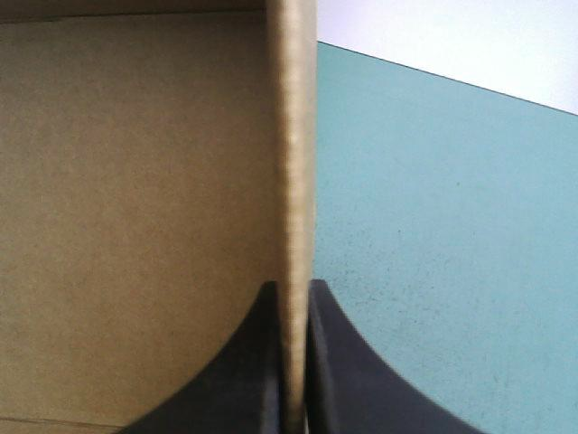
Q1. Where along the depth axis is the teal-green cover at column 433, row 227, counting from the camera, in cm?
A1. It's about 45.9 cm away.

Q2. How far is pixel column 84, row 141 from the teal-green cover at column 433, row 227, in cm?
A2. 36.9 cm or so.

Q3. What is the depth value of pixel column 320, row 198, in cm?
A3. That's 47.0 cm.

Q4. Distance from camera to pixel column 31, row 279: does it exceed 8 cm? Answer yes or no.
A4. Yes

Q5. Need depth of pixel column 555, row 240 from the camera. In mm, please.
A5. Looks like 456 mm.

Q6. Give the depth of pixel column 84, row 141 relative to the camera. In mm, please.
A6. Somewhere near 171 mm.

